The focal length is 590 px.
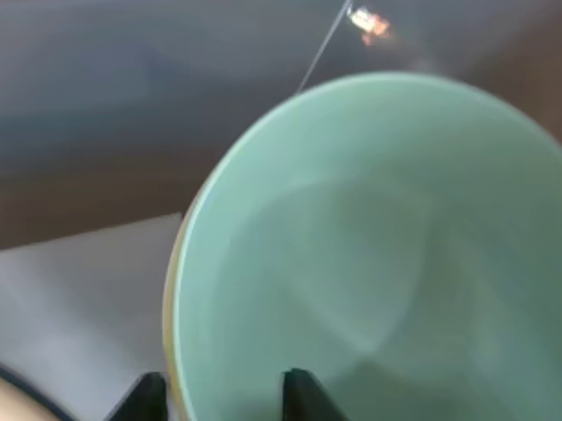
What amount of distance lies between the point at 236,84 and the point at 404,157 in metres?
0.071

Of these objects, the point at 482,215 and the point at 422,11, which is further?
the point at 422,11

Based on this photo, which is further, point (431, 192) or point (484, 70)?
point (484, 70)

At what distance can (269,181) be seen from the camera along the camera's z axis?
169 millimetres

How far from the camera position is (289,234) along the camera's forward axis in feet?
0.613

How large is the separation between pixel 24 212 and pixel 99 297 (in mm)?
37

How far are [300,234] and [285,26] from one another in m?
0.091

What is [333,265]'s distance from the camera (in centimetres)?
19.1

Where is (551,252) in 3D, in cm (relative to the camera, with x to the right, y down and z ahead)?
(7.8, 1.2, 17.7)

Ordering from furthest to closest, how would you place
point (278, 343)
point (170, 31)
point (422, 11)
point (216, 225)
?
1. point (422, 11)
2. point (170, 31)
3. point (278, 343)
4. point (216, 225)

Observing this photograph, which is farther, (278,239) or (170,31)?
(170,31)

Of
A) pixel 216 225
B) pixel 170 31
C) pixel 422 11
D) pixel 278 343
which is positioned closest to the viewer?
pixel 216 225

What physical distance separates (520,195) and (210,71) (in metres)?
0.114

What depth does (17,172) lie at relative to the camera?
0.190 m

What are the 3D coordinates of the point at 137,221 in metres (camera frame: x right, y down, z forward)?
(-0.049, 0.004, 0.198)

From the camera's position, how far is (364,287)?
0.633 ft

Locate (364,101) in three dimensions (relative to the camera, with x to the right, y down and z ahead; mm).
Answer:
(21, -29, 158)

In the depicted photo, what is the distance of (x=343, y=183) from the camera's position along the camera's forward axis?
19.2cm

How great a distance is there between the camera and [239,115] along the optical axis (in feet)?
0.714

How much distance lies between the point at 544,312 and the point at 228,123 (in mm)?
120

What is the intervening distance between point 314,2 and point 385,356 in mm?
139

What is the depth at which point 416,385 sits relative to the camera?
0.190 meters

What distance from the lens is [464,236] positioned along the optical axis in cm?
19.7
